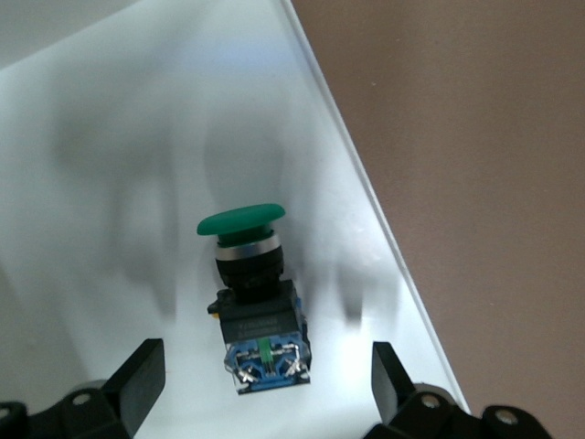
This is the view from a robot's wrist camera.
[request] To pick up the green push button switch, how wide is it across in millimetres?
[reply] 16 mm
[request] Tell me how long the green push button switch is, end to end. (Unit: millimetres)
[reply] 36 mm
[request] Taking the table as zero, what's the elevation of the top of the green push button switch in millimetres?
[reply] 28 mm
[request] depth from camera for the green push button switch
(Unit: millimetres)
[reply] 153 mm
